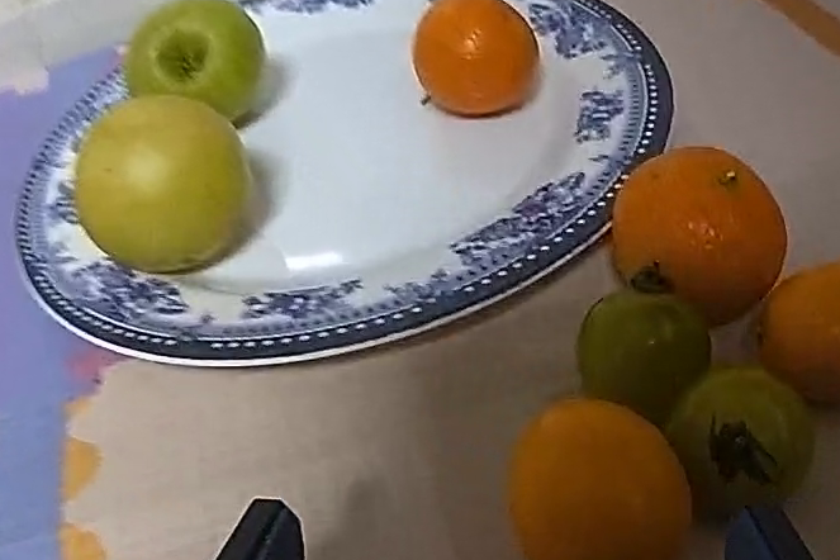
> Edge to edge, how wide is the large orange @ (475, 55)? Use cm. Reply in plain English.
The real width of the large orange @ (475, 55) is roughly 4.2 centimeters.
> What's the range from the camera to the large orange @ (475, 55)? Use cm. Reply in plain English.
The distance between the lens and the large orange @ (475, 55) is 22.8 centimeters.
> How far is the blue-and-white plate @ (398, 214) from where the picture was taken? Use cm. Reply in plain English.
The blue-and-white plate @ (398, 214) appears at a camera distance of 21.7 centimeters.
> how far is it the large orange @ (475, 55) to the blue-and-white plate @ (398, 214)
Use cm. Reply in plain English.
The distance separating the large orange @ (475, 55) and the blue-and-white plate @ (398, 214) is roughly 5.6 centimeters.
